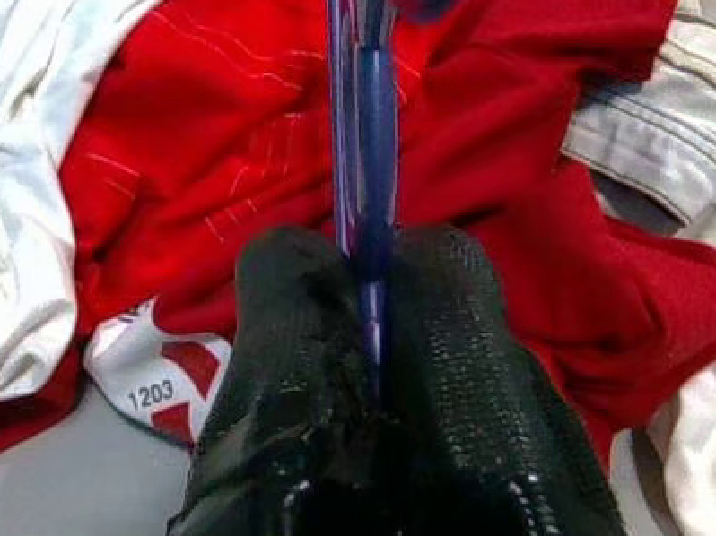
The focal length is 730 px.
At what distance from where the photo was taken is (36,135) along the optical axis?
244 mm

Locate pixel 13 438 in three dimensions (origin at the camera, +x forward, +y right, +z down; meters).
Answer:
(0.230, -0.110, 0.054)

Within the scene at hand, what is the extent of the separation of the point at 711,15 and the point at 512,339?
1.172 ft

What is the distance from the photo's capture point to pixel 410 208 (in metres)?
0.248

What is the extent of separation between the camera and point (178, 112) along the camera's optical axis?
0.826ft

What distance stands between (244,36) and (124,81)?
0.051 m

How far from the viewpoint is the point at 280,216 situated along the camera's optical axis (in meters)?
0.232

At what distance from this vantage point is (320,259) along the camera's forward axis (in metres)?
0.084

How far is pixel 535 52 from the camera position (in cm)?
28.2

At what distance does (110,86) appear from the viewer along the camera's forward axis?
253mm

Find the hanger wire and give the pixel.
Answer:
[356,47]

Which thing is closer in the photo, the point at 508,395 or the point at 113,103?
the point at 508,395

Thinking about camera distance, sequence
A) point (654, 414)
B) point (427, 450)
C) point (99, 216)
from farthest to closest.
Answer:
point (654, 414) → point (99, 216) → point (427, 450)

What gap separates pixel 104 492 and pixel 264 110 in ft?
0.444

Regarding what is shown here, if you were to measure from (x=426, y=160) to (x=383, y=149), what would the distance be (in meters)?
0.162

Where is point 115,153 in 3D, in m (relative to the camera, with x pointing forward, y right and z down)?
(0.246, -0.085, -0.040)

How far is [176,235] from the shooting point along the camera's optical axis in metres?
0.232
